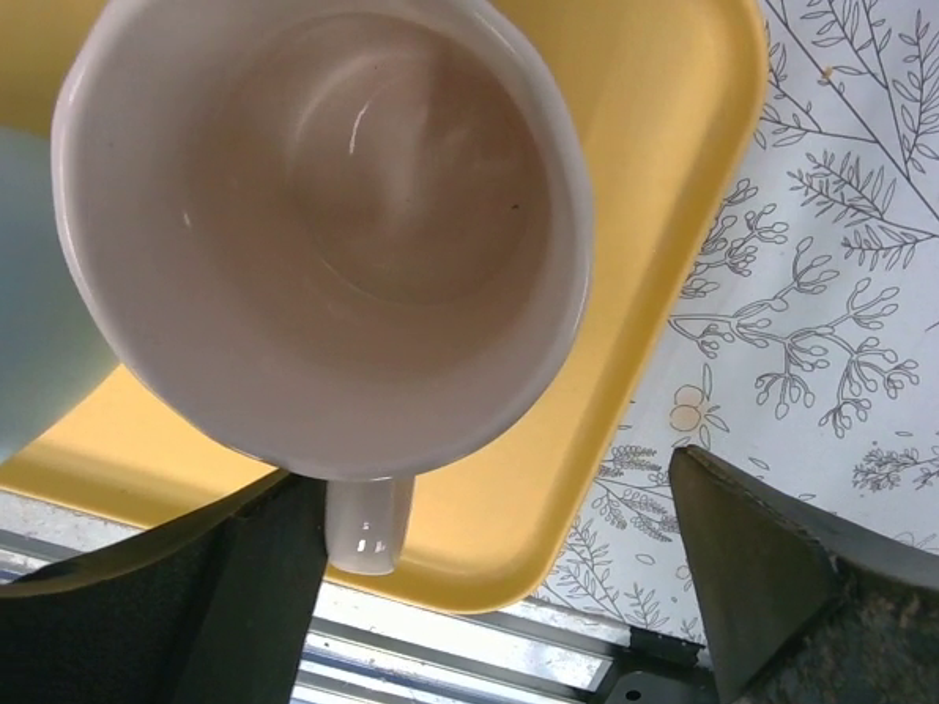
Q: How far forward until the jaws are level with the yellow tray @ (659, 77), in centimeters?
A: 8.8 cm
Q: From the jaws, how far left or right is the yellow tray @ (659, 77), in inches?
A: Right 1.6 in
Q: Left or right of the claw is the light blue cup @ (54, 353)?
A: Left
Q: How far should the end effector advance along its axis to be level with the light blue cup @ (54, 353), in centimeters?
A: 0.7 cm
